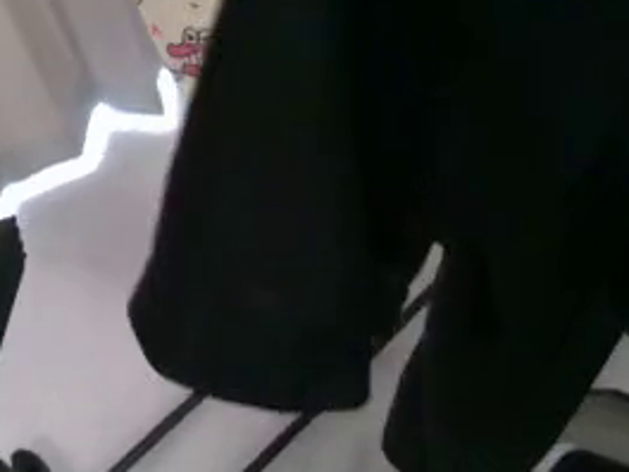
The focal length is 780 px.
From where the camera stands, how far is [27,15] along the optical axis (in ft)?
4.567

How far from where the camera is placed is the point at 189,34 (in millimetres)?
634

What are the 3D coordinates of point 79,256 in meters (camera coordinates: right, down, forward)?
(-0.416, 0.036, 1.347)

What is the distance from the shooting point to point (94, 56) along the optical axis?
1516 mm

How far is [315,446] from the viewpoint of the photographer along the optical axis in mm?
1142

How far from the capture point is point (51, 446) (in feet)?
3.757

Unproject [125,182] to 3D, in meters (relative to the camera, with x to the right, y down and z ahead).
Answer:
(-0.358, -0.100, 1.444)

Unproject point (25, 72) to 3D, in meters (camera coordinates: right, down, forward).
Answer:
(-0.556, -0.313, 1.460)

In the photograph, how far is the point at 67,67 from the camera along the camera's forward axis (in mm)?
1536

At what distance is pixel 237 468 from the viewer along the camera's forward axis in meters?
1.122

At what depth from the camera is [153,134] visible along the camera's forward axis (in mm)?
1510

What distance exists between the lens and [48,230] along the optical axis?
4.535ft
